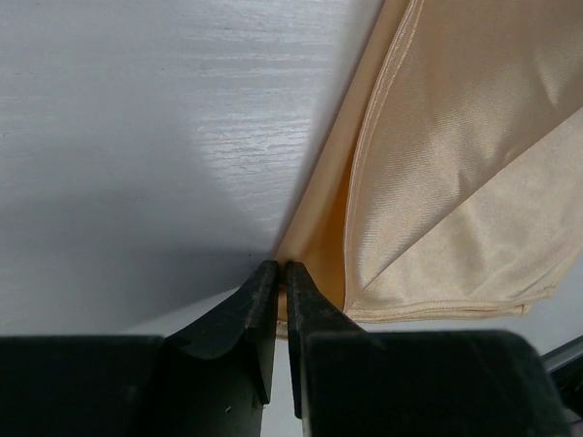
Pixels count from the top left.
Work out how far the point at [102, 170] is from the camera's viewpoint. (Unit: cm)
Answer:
about 10.7 cm
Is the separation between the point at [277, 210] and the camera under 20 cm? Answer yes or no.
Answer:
yes
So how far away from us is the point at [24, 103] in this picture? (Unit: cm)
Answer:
about 9.2 cm
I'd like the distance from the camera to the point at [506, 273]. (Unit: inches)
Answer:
about 9.4 in
